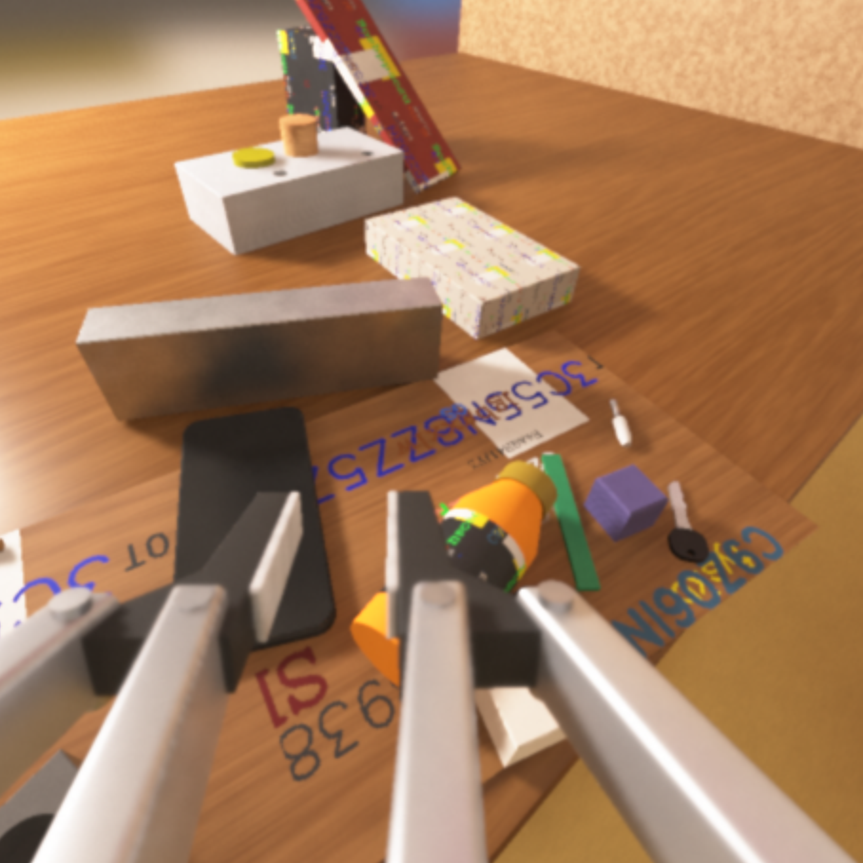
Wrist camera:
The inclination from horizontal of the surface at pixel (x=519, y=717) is 0°.
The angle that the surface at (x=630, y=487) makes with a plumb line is 90°.
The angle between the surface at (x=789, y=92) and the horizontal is 90°.
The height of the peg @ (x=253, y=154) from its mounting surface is 0.7 centimeters.
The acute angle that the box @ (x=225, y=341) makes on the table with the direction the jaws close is 11°.
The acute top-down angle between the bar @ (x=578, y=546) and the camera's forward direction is 6°.
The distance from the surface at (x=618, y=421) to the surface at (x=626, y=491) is 7.5 centimeters.
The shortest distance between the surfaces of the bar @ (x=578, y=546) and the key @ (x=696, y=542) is 4.3 centimeters.
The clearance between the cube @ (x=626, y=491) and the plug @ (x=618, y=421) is 3.4 centimeters.
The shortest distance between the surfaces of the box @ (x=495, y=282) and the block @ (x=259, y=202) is 7.0 centimeters.
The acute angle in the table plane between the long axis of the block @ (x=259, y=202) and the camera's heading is 46°.
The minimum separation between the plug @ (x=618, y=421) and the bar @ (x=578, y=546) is 4.0 centimeters.
